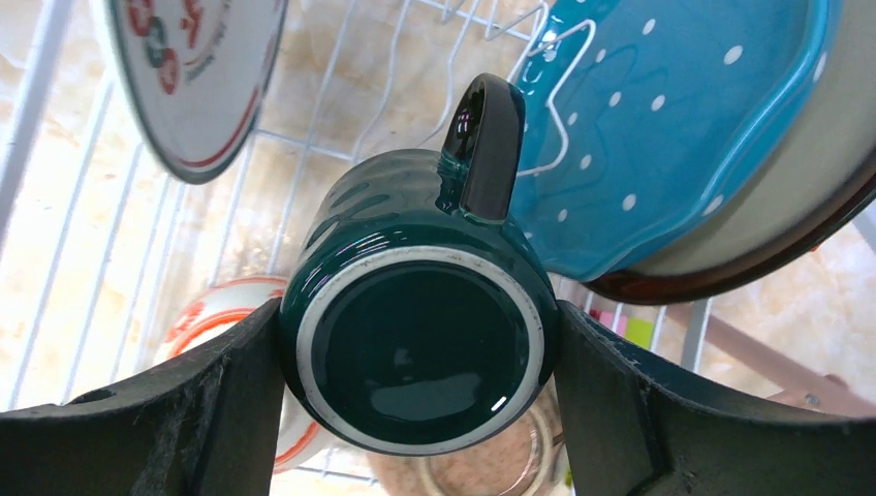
the teal mug longest visible dimension:
3.9 inches.
the teal mug_width:
2.7 inches.
the blue dotted plate at <677, 87> → the red-rimmed cream plate at <192, 47> length:
8.1 inches.
